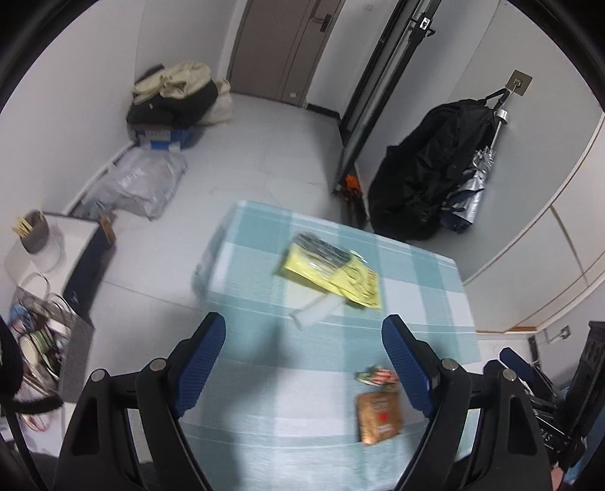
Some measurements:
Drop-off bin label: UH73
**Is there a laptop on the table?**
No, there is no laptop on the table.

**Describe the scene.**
A robot's gripper hangs over a table with a pale blue and white checked cloth, on which a few small packets lie. A black bag hangs on the wall to the right, and a closed door is at the back. On the left are a clear plastic bag on the floor and a container of tangled cables.

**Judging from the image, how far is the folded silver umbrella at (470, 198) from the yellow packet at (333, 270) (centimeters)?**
About 37.0 cm, straight-line.

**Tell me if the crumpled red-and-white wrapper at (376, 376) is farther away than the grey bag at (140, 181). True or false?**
False

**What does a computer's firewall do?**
It filters network traffic.

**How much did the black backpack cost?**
I can't tell the backpack's price from a photo.

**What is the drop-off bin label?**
UH73

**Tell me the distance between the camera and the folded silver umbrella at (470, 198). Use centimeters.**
About 38.8 cm from the camera.

